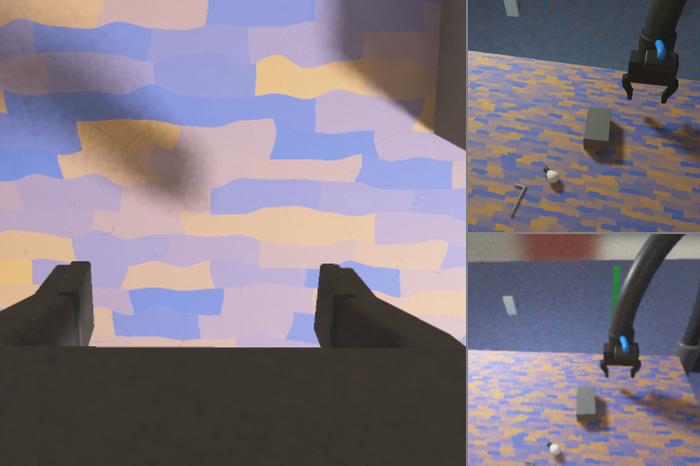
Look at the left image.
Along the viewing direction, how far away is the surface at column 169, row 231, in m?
Around 0.214 m
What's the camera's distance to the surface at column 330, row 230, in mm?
Around 215 mm
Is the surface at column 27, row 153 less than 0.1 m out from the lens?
No
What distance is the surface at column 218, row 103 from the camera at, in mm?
Around 198 mm
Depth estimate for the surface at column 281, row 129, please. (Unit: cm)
Around 20.1 cm
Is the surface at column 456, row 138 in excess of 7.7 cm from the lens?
Yes
